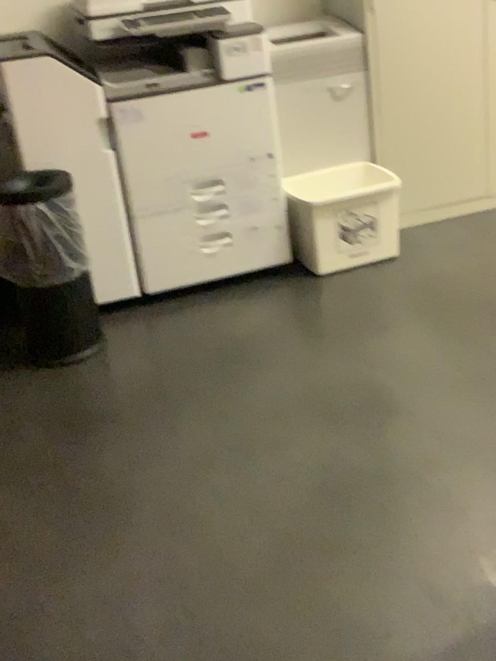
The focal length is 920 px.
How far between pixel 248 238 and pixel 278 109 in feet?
1.59

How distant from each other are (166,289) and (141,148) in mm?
539

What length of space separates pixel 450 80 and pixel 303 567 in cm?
222

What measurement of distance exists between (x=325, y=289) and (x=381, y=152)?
0.65 m

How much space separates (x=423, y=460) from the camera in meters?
2.35

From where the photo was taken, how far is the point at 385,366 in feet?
9.21

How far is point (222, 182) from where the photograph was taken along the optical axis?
3.27m

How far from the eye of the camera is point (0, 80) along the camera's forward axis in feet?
9.94

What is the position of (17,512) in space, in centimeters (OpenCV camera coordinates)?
(-58, 45, 238)

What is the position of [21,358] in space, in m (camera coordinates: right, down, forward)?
(-0.77, 0.09, 3.19)

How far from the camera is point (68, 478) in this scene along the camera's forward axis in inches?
97.8

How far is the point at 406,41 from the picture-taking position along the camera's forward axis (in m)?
3.41

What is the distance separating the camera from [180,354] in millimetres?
3066

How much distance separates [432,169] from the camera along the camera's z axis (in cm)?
367

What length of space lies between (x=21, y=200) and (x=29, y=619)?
135 centimetres

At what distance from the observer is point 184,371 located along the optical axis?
296 cm

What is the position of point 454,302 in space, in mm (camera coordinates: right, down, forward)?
(709, -95, 3114)
